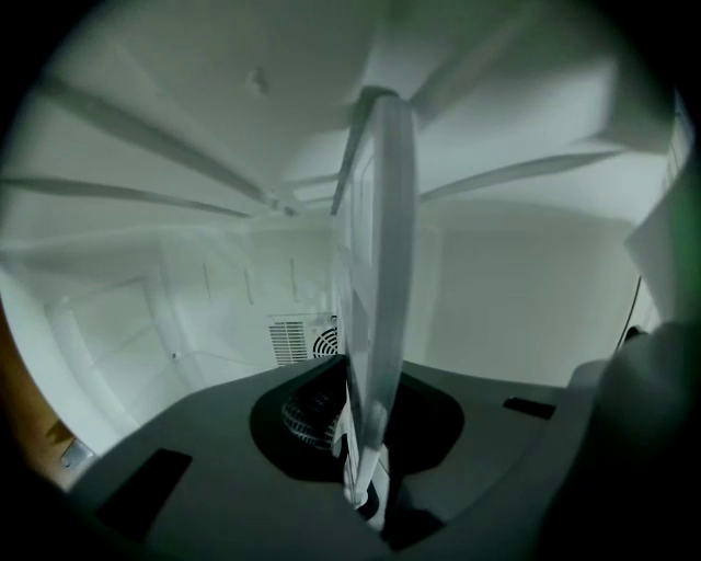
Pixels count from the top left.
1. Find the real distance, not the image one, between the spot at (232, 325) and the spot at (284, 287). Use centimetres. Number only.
9.7
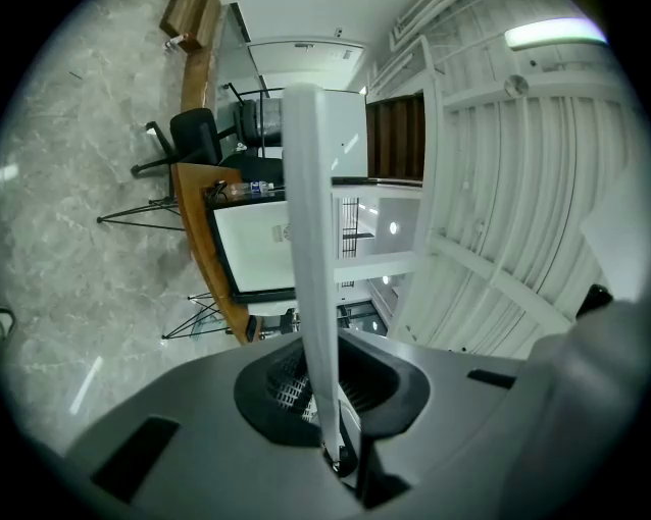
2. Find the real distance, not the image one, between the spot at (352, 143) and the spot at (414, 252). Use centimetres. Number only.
170.7
